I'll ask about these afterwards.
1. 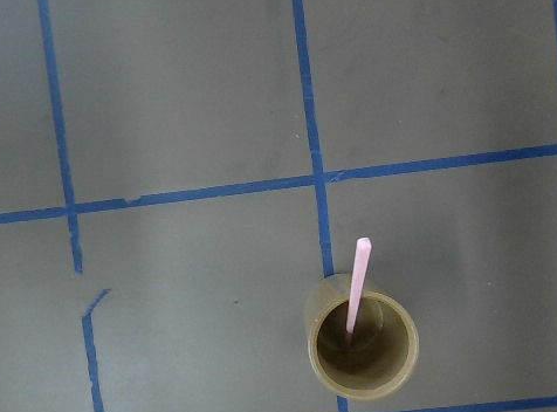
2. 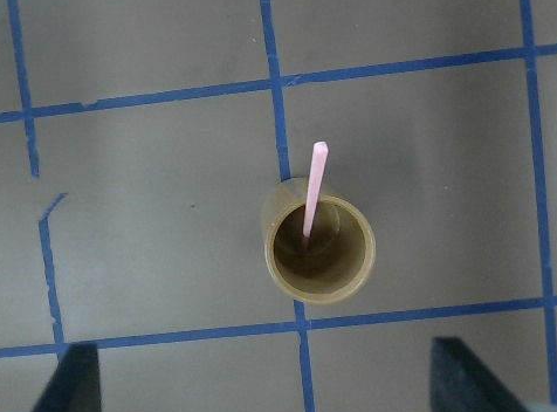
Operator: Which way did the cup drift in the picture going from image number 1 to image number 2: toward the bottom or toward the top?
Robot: Toward the top.
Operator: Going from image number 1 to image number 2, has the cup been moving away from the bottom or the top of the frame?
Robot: The bottom.
